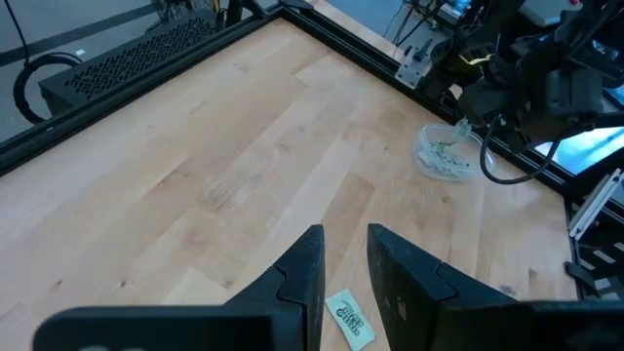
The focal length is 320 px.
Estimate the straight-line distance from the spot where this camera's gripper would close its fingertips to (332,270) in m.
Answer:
0.289

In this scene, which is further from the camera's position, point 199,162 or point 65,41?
point 65,41

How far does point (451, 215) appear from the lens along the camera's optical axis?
1.686ft

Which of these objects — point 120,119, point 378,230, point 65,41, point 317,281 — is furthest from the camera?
point 65,41

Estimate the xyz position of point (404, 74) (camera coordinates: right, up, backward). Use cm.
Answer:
(19.5, 22.7, -68.4)

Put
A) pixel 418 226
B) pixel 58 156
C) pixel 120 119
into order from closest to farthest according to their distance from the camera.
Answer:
pixel 58 156 < pixel 120 119 < pixel 418 226

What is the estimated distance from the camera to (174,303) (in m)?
0.303

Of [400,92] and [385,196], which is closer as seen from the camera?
[385,196]

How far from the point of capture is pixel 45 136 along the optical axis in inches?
13.30

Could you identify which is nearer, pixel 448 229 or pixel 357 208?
pixel 357 208

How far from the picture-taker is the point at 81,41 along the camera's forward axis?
62.31 inches

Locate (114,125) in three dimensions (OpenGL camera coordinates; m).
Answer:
(-0.249, 0.067, -0.390)

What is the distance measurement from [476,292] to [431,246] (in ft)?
1.416

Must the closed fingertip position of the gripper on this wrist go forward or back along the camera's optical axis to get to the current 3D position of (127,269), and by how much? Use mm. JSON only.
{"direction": "forward", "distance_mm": 196}

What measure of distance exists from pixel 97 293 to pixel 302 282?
0.305m

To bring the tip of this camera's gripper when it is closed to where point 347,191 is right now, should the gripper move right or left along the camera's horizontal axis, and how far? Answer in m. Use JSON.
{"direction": "right", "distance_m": 0.038}

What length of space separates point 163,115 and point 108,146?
0.082 meters

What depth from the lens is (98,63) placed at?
2.577 ft

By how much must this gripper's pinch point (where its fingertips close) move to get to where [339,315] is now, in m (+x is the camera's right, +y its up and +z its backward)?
(0.018, -0.134, -0.243)

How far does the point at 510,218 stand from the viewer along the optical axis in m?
0.563

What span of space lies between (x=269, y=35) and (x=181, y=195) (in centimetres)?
40.3

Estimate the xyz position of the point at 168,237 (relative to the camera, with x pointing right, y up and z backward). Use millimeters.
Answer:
(-157, -63, -337)

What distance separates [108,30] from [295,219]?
1.895 m

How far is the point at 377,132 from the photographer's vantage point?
1.877ft

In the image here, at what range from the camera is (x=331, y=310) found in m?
0.352

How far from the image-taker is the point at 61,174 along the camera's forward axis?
335mm

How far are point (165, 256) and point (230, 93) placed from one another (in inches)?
10.86
